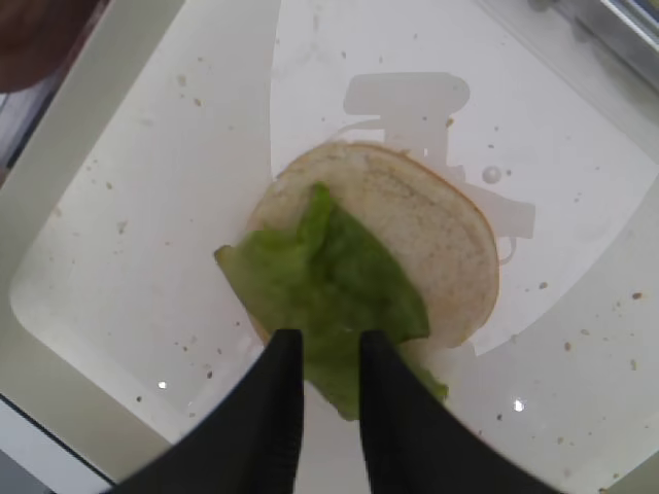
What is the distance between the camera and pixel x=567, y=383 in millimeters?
Pixel x=567, y=383 sits about 187 mm away.
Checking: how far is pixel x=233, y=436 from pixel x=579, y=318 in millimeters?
Straight line: 147 mm.
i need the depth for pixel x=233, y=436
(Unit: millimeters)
It's roughly 75 mm from the lens.
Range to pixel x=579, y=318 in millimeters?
That's 180 mm.
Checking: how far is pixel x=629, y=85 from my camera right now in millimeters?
158 mm, roughly.
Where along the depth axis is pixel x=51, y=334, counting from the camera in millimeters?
About 215 mm from the camera.
